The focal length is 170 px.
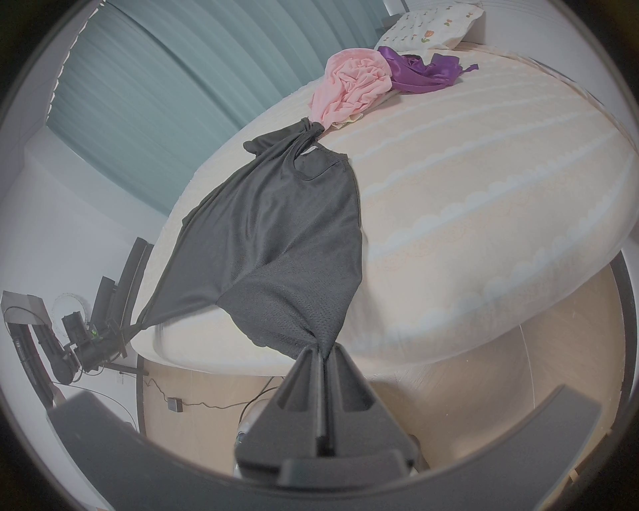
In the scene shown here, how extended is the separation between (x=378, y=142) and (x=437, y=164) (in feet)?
0.344

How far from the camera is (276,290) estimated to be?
0.150 meters

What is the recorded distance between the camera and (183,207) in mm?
756

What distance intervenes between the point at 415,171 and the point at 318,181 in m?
0.132

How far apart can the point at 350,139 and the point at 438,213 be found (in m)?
0.213

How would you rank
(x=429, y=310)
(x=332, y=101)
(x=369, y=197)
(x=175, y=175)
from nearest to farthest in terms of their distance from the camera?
(x=429, y=310) < (x=369, y=197) < (x=332, y=101) < (x=175, y=175)

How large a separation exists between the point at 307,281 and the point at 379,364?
9.5cm

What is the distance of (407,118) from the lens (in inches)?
8.69

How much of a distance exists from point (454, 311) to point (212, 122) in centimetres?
196.1

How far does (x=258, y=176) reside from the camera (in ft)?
1.145

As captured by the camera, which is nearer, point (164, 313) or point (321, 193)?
point (321, 193)

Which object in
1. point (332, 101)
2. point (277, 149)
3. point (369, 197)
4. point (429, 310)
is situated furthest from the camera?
point (277, 149)

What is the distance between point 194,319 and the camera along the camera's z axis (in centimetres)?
25.1

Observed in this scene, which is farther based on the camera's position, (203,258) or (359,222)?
(203,258)

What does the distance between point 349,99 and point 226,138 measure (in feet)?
5.372

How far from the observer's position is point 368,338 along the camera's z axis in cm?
13.0

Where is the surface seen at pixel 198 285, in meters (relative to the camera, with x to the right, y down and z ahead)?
(-0.217, 0.053, 0.268)

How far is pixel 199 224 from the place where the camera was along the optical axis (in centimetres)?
40.4

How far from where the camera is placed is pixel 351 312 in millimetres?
145

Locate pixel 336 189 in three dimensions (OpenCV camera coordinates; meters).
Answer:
(0.023, -0.087, 0.214)

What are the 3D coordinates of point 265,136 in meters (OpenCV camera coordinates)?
(-0.146, -0.330, 0.403)

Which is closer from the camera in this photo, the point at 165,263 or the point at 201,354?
the point at 201,354

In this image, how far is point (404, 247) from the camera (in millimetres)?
145
